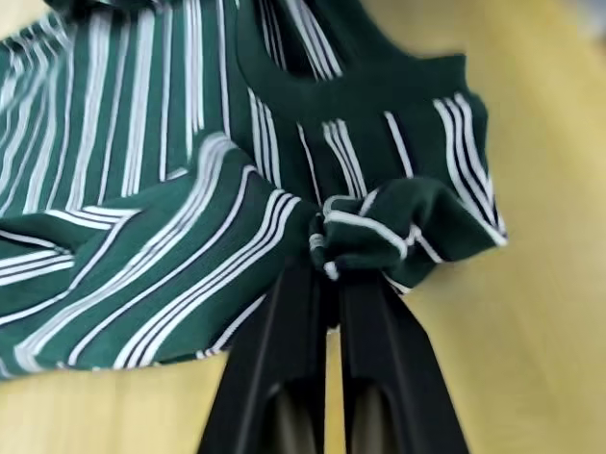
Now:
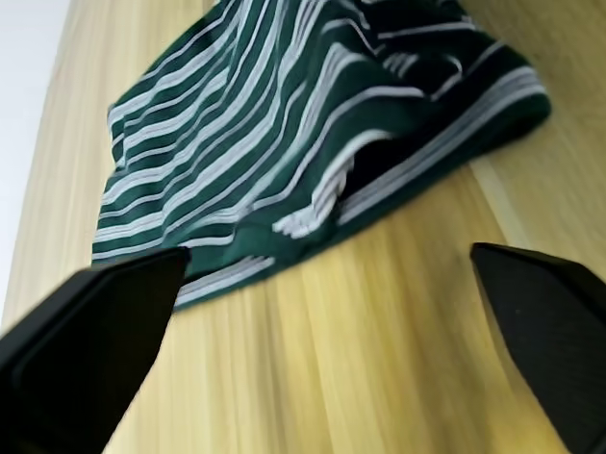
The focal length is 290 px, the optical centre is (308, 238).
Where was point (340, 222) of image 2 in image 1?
moved
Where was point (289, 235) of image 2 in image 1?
moved
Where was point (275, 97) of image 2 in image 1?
moved
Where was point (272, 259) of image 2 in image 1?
moved
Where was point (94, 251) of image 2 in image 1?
out of view
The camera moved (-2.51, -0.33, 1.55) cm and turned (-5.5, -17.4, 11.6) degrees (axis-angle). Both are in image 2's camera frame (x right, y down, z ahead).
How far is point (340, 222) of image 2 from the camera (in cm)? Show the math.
Same point in image 1: it moved, so can't triangulate
Depth by eye ≈ 13.3 cm
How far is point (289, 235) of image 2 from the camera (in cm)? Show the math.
Same point in image 1: it moved, so can't triangulate
Depth by eye ≈ 14.6 cm
